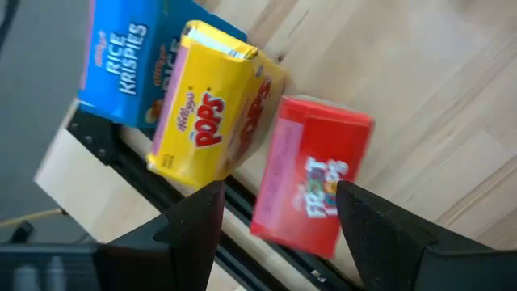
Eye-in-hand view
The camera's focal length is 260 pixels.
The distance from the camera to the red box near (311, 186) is 12.2 cm.
